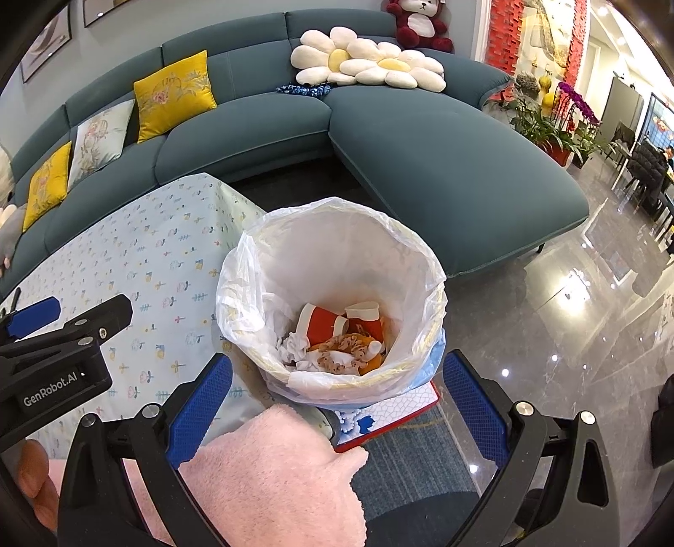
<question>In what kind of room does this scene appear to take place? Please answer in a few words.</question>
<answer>A living room.</answer>
<question>Say the depth of the pink fluffy cloth @ <278, 476>. In metres, please. No need to be exact.</question>
<answer>0.15 meters</answer>
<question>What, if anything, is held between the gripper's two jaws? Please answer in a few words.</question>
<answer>Nothing; the jaws are open.</answer>
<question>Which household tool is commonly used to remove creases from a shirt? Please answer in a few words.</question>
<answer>A clothes iron.</answer>
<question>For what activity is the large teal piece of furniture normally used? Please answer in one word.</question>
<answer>Sitting</answer>
<question>Let me know the depth of the surface at <447, 211>. In metres, please. No need to be exact.</question>
<answer>0.49 meters</answer>
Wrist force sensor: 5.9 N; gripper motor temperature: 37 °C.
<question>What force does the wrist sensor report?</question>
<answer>The wrist sensor reports a force of 5.9 N.</answer>
